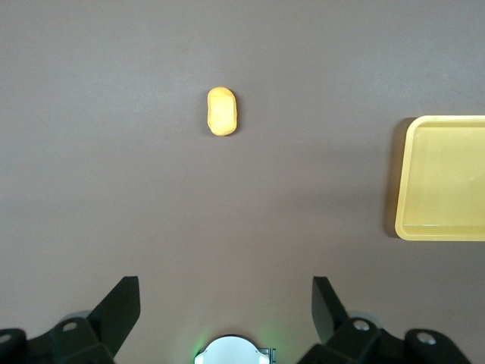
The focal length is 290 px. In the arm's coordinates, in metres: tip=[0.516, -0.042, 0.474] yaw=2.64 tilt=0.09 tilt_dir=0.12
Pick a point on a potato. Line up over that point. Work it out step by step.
Potato: at (222, 111)
Going straight down, the gripper lands at: (256, 184)
Error right in the image ≈ -0.059 m
Error up in the image ≈ 0.145 m
Image right, in the arm's axes = (cos(yaw), sin(yaw)) = (cos(2.64), sin(2.64)) = (-0.877, 0.481)
Image up, in the arm's axes = (-sin(yaw), cos(yaw)) = (-0.481, -0.877)
Move = error right * image right + error up * image up = -0.059 * (-0.877, 0.481) + 0.145 * (-0.481, -0.877) = (-0.018, -0.156) m
Goal = tip + move = (0.516, -0.042) + (-0.018, -0.156) = (0.498, -0.198) m
Length of the move = sqrt((-0.018)^2 + (-0.156)^2) = 0.157 m
Lined up before moving (within 0.02 m)? 0.157 >= 0.02, so no
